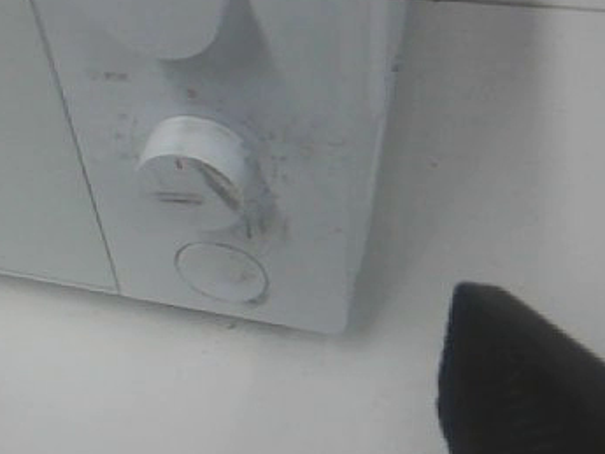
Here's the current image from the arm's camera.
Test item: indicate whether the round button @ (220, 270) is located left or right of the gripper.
Right.
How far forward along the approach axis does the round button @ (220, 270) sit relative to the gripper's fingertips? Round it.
19 centimetres.
